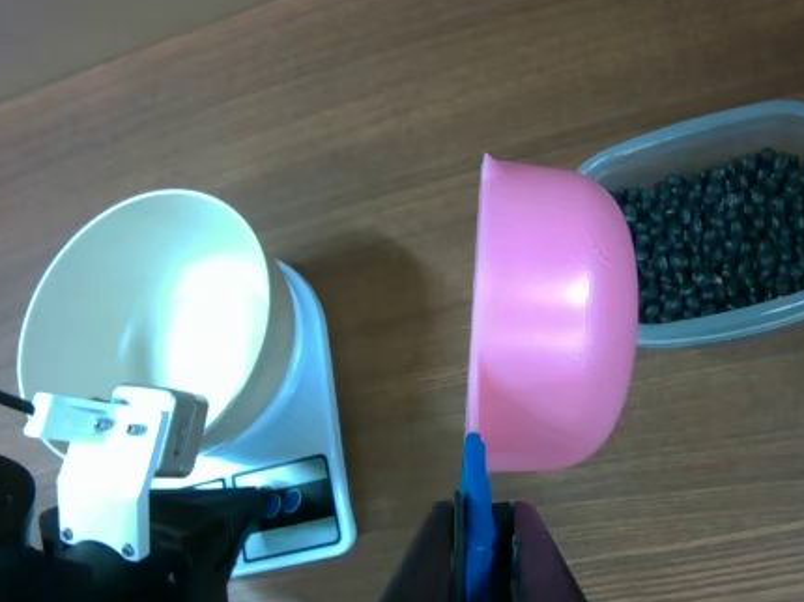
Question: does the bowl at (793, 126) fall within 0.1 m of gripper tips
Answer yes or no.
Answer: No.

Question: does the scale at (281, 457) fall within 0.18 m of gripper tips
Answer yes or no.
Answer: No.

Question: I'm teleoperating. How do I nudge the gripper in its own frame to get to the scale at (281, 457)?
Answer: Left by 0.133 m; down by 0.177 m; forward by 0.241 m.

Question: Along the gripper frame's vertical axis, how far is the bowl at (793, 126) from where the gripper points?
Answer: Up by 0.025 m.

